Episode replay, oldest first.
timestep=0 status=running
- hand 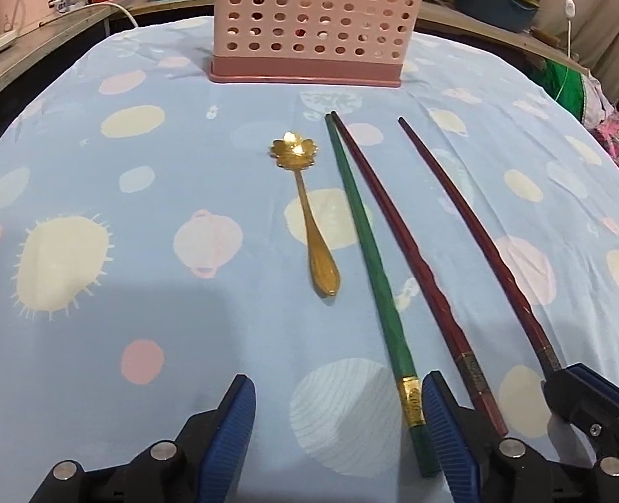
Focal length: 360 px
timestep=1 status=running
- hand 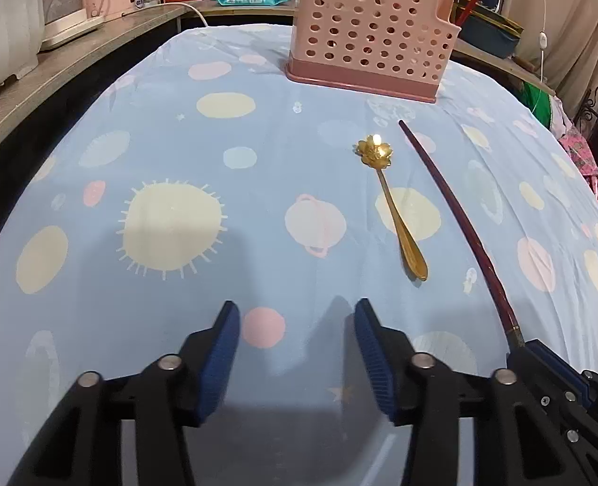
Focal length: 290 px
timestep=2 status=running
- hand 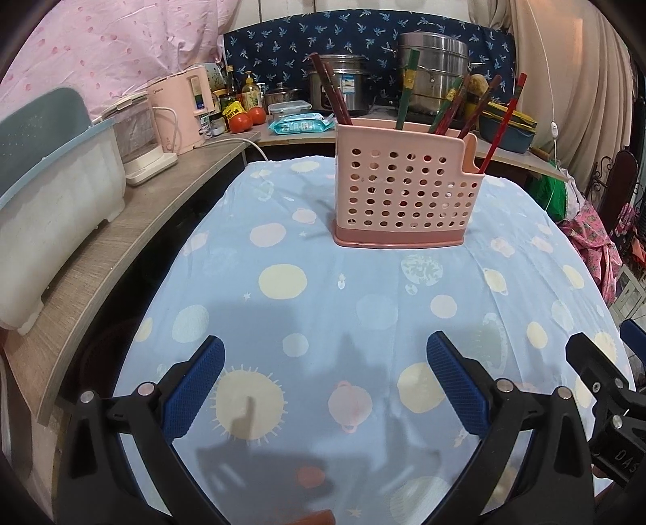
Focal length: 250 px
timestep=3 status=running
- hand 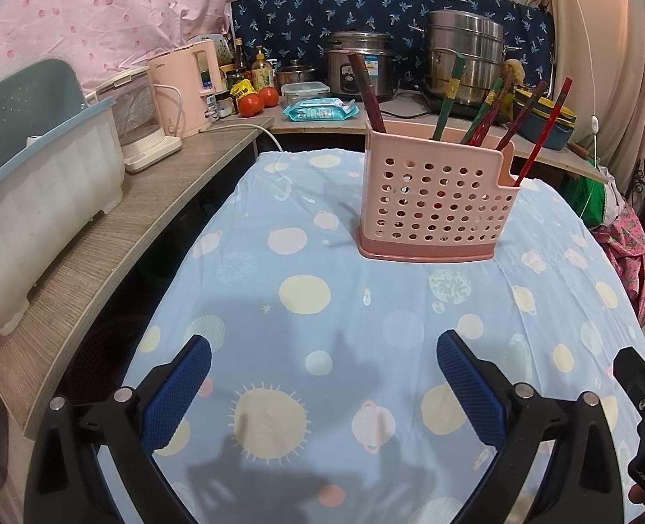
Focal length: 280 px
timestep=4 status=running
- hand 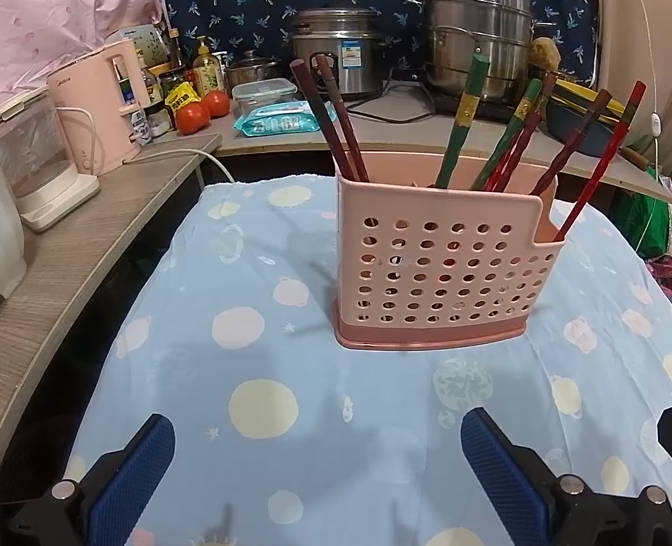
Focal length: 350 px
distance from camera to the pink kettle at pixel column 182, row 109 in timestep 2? ~19.9 inches.
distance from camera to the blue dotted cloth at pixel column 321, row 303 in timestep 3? ~11.0 inches.
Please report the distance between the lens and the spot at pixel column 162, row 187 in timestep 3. ~15.7 inches.
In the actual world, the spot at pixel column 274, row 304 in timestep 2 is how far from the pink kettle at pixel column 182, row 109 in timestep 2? ~24.7 inches.
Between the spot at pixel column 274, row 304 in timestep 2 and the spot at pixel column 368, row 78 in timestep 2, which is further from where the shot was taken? The spot at pixel column 368, row 78 in timestep 2.
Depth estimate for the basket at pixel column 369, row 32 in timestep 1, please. ~9.0 inches.
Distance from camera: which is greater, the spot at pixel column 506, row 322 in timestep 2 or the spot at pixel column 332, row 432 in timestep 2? The spot at pixel column 506, row 322 in timestep 2.
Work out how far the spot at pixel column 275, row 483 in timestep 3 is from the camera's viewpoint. ~6.2 inches.
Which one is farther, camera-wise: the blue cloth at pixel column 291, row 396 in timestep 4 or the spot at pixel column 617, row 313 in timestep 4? The spot at pixel column 617, row 313 in timestep 4.
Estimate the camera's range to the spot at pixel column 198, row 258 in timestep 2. ~11.9 inches.
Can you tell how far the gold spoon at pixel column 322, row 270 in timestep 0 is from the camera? ~6.4 inches.
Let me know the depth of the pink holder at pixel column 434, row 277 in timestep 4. ~9.7 inches.
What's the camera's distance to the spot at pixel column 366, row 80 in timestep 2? ~30.8 inches.
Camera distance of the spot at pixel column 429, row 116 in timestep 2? ~27.7 inches.
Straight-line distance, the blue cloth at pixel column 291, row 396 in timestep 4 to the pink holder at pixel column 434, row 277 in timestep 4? ~5.5 inches.
